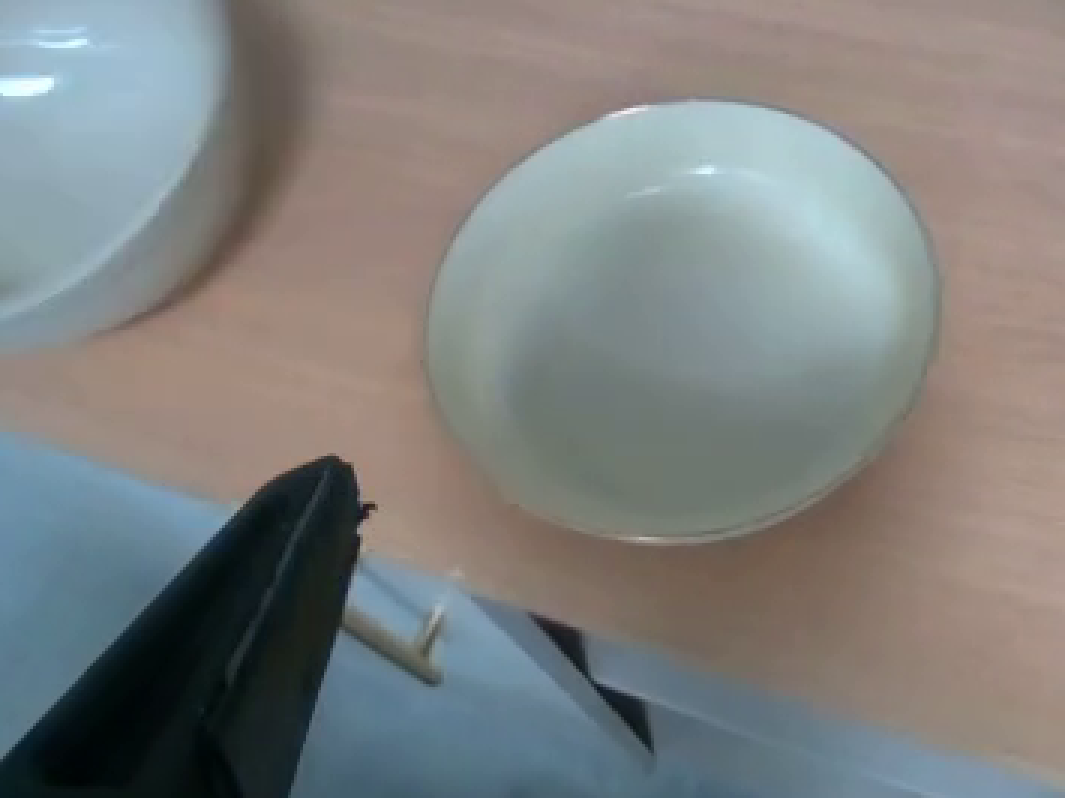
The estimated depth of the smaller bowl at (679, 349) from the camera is 306 millimetres.
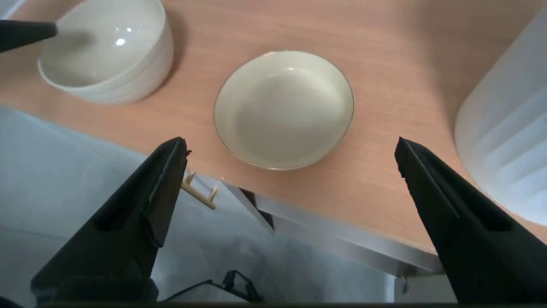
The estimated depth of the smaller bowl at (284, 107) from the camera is 327 millimetres.
